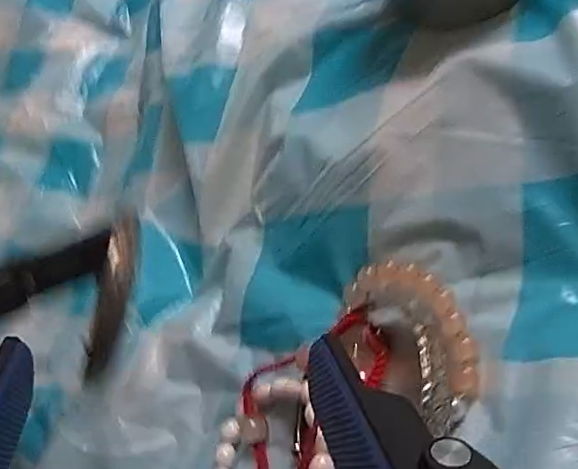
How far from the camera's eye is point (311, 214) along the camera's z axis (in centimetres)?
21.5

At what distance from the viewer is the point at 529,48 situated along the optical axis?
16.6 centimetres

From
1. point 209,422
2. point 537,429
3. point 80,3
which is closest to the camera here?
point 537,429

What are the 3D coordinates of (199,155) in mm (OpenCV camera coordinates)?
(-47, -42, 286)

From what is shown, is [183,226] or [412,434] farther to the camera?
[183,226]

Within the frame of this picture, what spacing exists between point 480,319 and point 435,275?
0.072 feet

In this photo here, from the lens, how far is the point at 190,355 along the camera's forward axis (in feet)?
0.750

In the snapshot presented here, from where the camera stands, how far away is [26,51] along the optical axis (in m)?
0.513

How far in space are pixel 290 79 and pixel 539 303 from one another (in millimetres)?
177

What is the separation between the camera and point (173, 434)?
0.210 m

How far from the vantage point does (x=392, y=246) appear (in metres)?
0.185

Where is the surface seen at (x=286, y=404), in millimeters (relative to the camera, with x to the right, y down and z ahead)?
(1, 59, 185)

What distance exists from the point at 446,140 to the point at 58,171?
37.7cm

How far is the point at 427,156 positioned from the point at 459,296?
0.164 ft

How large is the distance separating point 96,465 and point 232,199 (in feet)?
0.452

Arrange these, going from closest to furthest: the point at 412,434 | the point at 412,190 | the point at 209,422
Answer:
the point at 412,434, the point at 412,190, the point at 209,422

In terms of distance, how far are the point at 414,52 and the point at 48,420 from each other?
278 mm

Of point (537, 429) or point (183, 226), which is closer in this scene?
point (537, 429)

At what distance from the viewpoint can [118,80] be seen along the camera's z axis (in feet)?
1.585

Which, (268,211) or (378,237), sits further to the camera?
(268,211)

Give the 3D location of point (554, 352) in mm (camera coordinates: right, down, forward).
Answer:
(70, 30, 128)

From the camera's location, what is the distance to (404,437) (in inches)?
3.54

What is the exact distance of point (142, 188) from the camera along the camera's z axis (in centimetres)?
36.2
